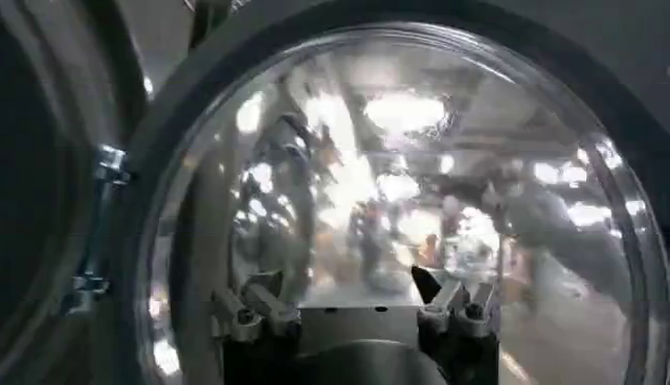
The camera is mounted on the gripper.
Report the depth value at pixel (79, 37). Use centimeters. 32.2 cm
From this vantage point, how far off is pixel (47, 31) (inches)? 12.1 in
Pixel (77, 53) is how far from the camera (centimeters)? 32.5 cm
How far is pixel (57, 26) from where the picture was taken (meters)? 0.310 m
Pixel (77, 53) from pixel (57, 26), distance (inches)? 1.0 in
